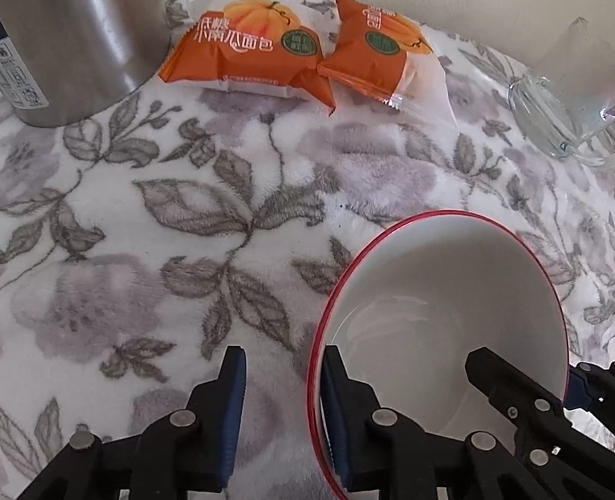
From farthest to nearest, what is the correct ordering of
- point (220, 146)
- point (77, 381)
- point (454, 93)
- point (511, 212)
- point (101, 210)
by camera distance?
point (454, 93) → point (511, 212) → point (220, 146) → point (101, 210) → point (77, 381)

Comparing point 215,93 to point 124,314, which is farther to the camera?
point 215,93

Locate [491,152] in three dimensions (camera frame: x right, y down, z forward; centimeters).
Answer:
(13.1, -7.0, 20.3)

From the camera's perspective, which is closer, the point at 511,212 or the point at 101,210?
the point at 101,210

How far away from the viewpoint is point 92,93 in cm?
15.0

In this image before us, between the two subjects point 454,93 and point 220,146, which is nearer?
point 220,146

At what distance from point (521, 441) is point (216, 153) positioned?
0.620ft

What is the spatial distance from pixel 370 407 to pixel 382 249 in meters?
0.053

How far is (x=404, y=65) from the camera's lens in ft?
0.540

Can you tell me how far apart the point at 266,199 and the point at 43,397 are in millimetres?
151

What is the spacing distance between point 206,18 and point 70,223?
0.132 metres

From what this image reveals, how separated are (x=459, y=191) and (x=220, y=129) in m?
0.140

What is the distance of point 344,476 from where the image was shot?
66 mm

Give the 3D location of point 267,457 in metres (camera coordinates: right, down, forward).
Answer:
(-0.016, 0.093, 0.128)

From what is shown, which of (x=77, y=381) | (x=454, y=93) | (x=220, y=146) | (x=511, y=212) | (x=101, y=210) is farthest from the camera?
(x=454, y=93)

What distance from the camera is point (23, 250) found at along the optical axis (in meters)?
0.128

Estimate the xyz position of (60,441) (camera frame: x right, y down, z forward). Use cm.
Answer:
(-11.8, 9.2, 10.7)

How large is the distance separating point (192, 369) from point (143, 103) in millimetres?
155

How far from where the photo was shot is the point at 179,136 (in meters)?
0.167

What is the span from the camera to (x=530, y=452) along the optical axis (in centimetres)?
7.4

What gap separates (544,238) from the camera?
0.626 feet

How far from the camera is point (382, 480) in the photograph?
0.064 metres

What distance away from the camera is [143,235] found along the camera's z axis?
14.2cm
